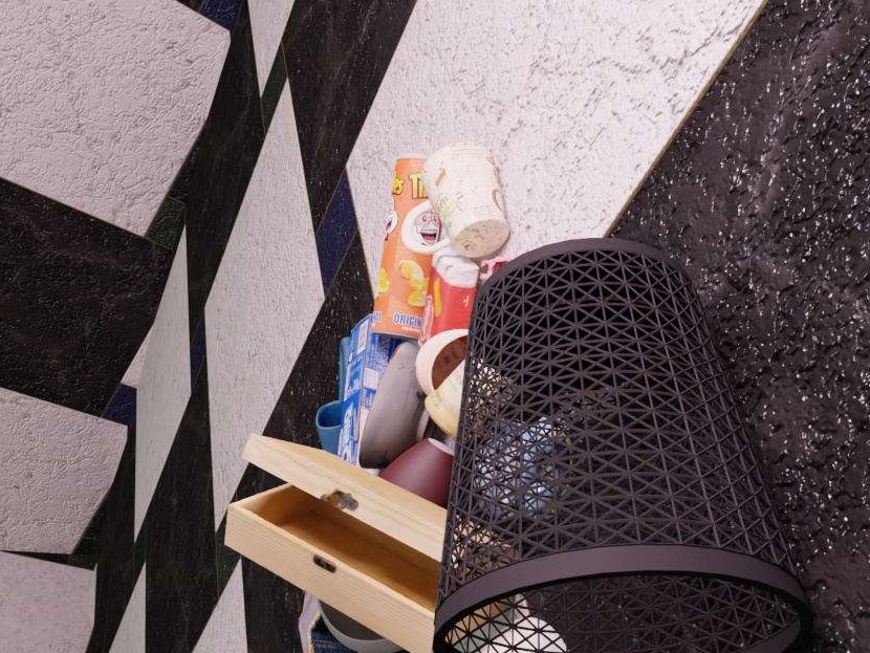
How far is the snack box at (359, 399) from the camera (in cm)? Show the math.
Opposite edges: (387, 335), (343, 460)
True span: about 15.8 cm
Span in pixels = sqrt((387 - 343)^2 + (460 - 335)^2) = 133 px
Focal length: about 960 px
Distance = focal length * true span / span in pixels = 960 * 15.8 / 133 = 114.0 cm
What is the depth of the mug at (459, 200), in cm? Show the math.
Opposite edges: (449, 145), (486, 257)
True span: about 12.3 cm
Span in pixels = sqrt((486 - 449)^2 + (257 - 145)^2) = 118 px
Distance = focal length * true span / span in pixels = 960 * 12.3 / 118 = 100.1 cm
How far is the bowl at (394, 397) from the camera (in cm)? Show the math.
Opposite edges: (406, 341), (383, 467)
True span: about 13.8 cm
Span in pixels = sqrt((406 - 383)^2 + (467 - 341)^2) = 128 px
Distance = focal length * true span / span in pixels = 960 * 13.8 / 128 = 103.5 cm
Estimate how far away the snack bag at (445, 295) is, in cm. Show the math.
Opposite edges: (448, 245), (434, 335)
True span: about 9.8 cm
Span in pixels = sqrt((448 - 434)^2 + (335 - 245)^2) = 91 px
Distance = focal length * true span / span in pixels = 960 * 9.8 / 91 = 103.4 cm
